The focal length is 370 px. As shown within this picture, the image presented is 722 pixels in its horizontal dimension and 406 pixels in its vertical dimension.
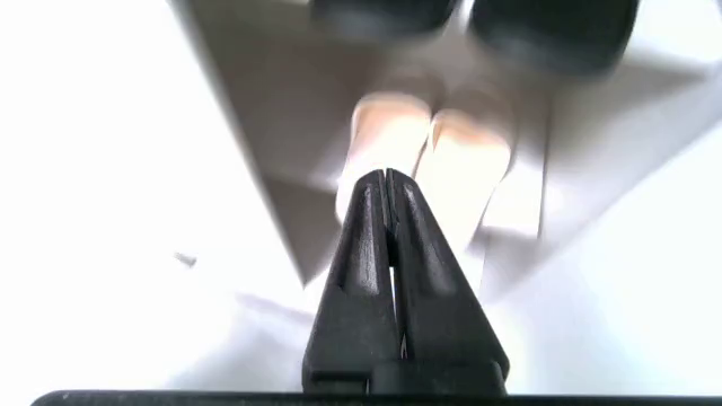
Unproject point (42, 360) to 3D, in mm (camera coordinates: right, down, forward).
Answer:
(-574, 292, 669)

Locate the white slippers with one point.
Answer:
[451,147]

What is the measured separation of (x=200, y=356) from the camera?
2.144ft

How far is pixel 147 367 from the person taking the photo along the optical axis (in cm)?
65.5

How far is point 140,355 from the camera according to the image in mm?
663

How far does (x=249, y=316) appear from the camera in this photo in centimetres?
66.8

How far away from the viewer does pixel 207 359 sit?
2.127ft

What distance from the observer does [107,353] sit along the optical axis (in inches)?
26.30

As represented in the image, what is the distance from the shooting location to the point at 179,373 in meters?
0.64

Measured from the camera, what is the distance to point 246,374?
63.1 centimetres

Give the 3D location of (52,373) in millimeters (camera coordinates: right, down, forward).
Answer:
(-547, 312, 659)
